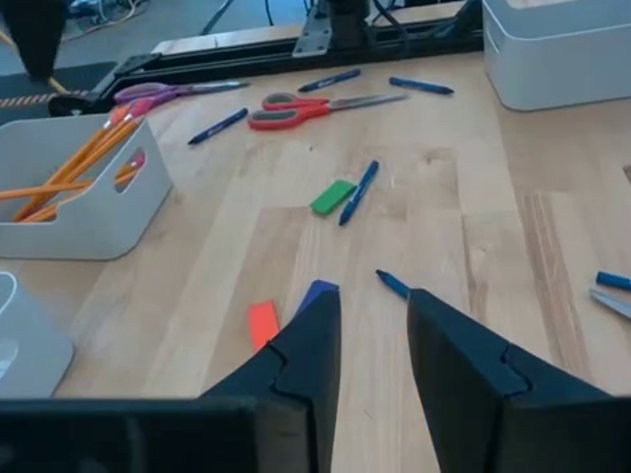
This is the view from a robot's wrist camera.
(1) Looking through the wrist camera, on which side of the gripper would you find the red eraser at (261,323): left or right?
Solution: left
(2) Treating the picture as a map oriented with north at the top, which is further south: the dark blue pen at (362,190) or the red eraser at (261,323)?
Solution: the red eraser
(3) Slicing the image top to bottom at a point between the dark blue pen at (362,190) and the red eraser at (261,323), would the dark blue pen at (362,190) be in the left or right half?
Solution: right
